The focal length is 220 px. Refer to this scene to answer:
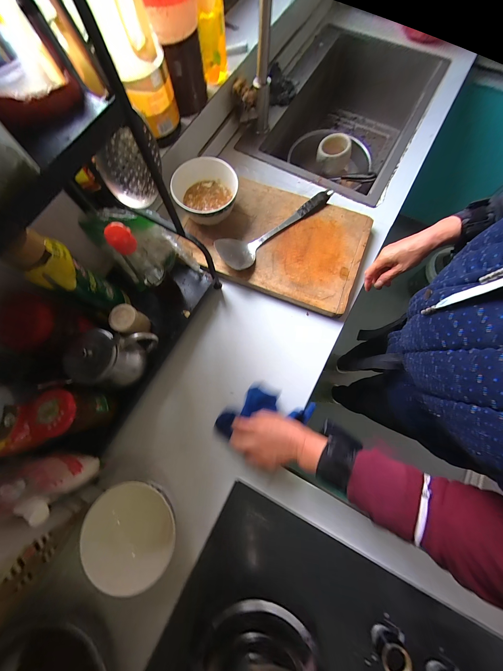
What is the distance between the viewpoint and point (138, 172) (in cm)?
38.4

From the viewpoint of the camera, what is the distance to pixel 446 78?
742mm

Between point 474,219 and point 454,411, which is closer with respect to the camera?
point 454,411

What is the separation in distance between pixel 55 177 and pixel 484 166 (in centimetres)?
150.3

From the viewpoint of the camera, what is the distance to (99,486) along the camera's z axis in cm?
45.4

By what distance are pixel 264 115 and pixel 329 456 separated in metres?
0.888

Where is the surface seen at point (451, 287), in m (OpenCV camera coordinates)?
(0.204, -0.049, 0.228)

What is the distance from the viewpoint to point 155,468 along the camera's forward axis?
46.6cm

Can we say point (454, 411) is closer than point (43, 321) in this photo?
Yes

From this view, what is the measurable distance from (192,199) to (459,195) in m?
1.212

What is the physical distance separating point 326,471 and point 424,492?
119 mm

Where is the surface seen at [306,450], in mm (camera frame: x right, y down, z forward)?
(89, 185, 359)

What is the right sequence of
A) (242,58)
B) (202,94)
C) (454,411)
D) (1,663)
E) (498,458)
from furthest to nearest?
(242,58) → (202,94) → (1,663) → (454,411) → (498,458)

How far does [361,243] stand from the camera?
1.815ft

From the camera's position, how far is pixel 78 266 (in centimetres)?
37.0

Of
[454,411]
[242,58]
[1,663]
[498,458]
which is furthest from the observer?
[242,58]

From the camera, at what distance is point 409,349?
0.288 meters

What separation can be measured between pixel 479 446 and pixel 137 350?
49.7 centimetres

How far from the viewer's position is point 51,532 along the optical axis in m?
0.349

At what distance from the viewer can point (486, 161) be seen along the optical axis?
3.048 ft

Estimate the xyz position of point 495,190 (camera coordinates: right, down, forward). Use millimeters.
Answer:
(1151, -682, 1052)

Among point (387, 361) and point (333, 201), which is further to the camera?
point (333, 201)

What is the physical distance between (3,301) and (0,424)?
0.181 m
